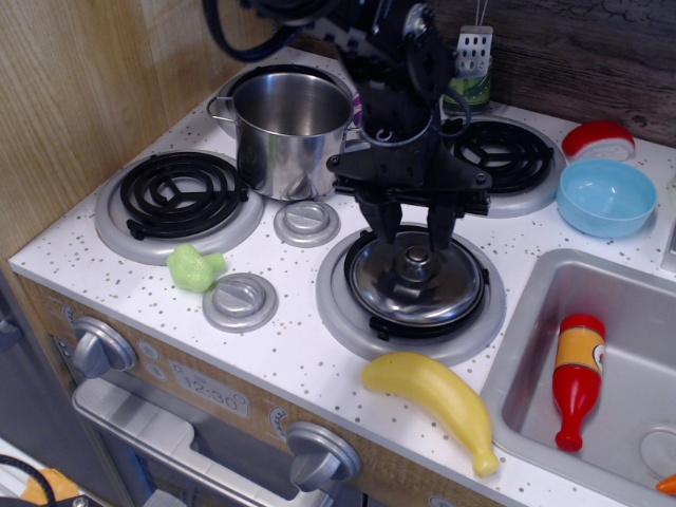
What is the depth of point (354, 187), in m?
0.417
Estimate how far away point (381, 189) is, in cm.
41.0
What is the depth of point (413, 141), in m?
0.343
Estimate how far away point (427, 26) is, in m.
0.296
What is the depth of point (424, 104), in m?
0.329
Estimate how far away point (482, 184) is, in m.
0.374
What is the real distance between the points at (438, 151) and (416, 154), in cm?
4.1
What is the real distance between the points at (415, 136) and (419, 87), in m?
0.037
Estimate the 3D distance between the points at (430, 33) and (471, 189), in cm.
10.5
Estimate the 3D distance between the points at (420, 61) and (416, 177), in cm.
8.7
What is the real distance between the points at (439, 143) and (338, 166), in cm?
6.5
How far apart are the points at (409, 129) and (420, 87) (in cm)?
3.2
